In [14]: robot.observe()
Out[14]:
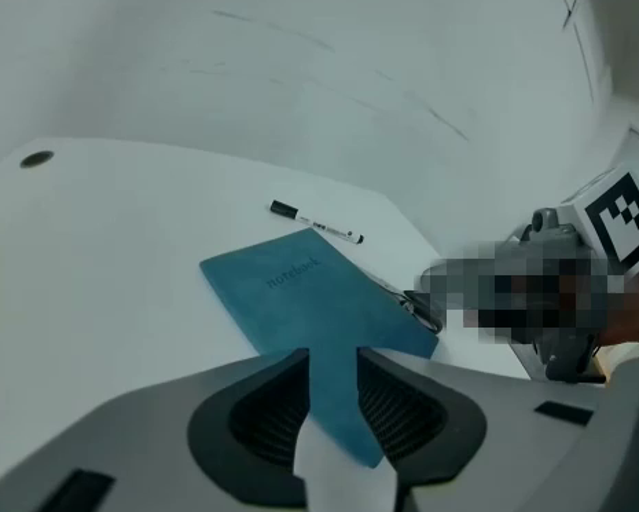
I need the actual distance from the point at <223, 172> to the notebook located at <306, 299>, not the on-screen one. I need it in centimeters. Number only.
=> 27.7
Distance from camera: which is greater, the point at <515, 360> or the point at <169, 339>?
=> point at <515, 360>
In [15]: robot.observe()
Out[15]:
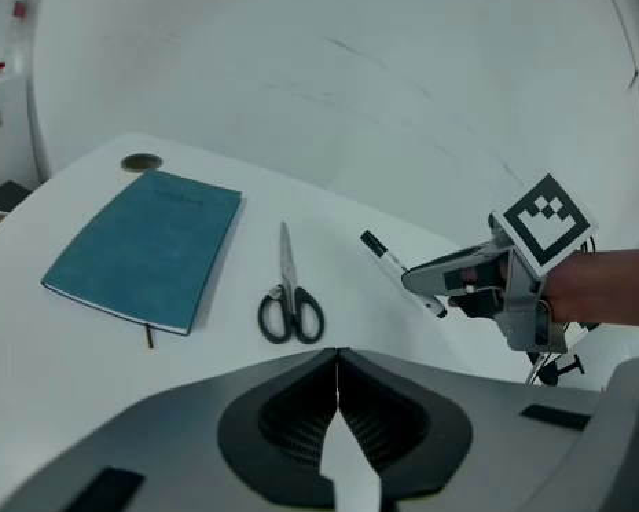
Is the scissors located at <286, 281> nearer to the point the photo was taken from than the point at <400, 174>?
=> yes
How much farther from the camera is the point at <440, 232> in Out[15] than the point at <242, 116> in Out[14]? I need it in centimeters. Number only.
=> 27.1
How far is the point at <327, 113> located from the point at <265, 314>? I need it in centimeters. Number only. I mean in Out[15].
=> 53.9
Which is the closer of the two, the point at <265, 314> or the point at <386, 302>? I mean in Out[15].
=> point at <265, 314>
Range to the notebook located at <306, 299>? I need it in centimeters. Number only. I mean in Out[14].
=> 19.8
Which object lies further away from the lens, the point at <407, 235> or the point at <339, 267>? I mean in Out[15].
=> point at <407, 235>
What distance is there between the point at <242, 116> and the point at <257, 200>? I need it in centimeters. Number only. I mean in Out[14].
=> 37.8
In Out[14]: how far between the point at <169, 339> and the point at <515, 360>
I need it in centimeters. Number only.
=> 44.3
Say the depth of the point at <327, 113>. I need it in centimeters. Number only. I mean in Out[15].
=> 49.3
